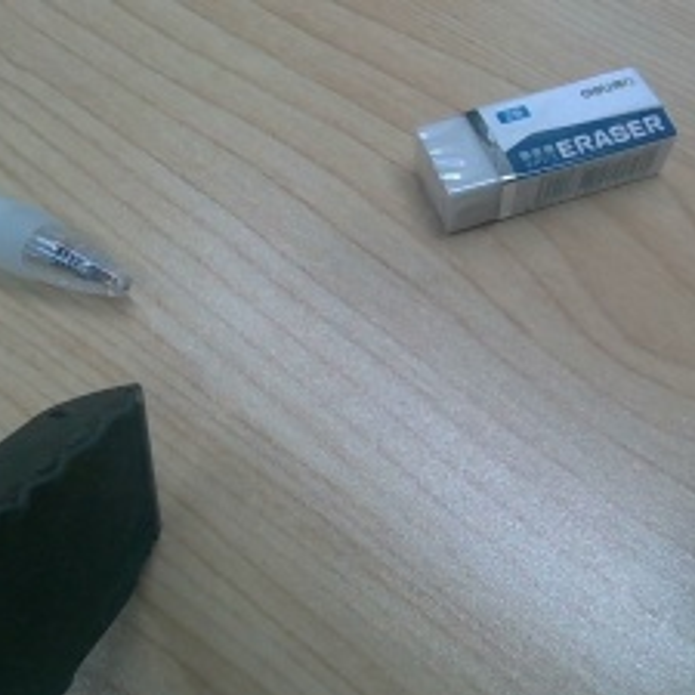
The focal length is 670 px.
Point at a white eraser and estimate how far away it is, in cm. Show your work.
Pixel: (545, 146)
Edges: (531, 93), (560, 200)
Size in pixels = sqrt((560 - 531)**2 + (200 - 93)**2) = 111 px
Real size ~ 2.0 cm
Depth = focal length * real size / size in pixels = 670 * 2.0 / 111 = 12.1 cm
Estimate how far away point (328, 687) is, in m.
0.09
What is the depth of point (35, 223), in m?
0.11
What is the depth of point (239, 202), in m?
0.12
